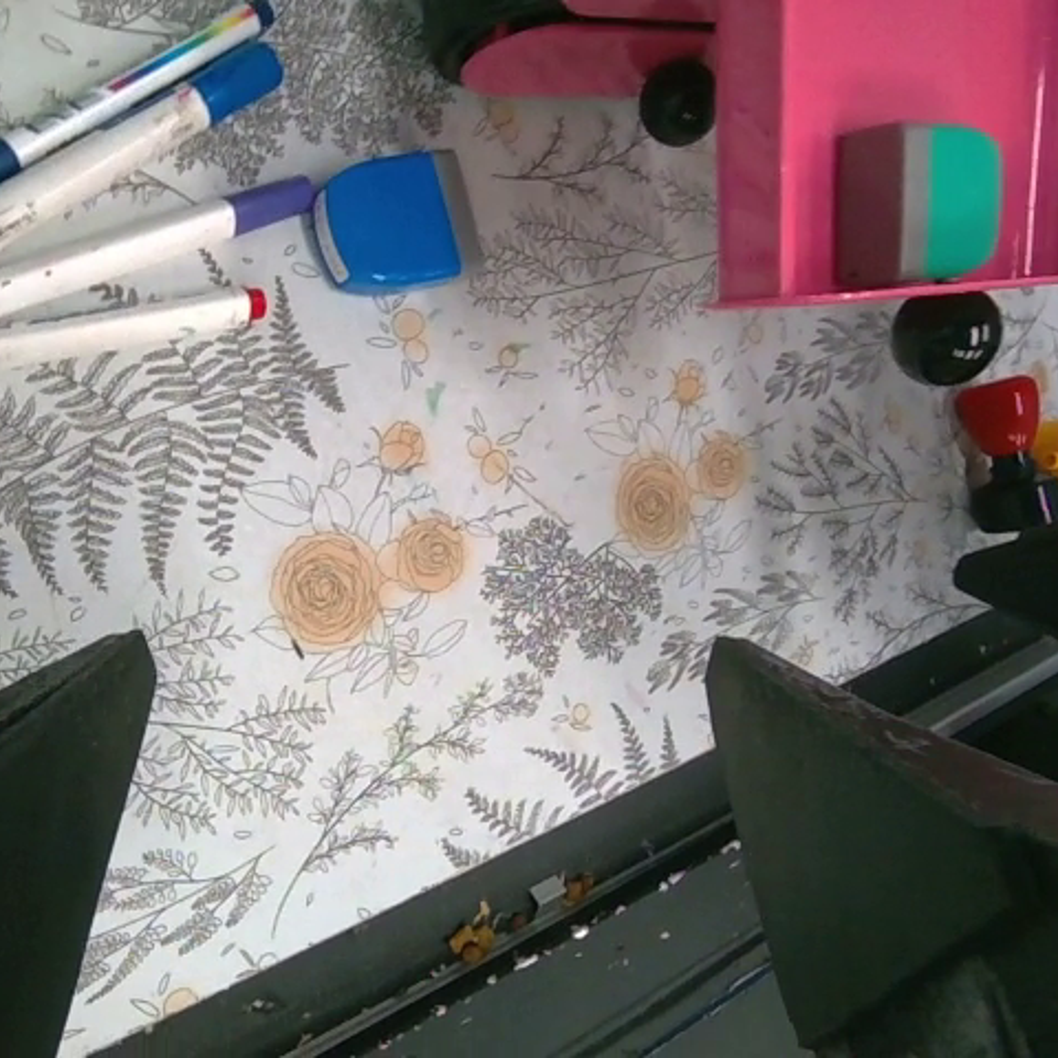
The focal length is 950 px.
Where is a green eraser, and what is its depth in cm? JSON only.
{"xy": [918, 170], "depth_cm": 26.1}
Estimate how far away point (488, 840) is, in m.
0.349
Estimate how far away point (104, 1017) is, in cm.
28.4
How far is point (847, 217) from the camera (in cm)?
27.5
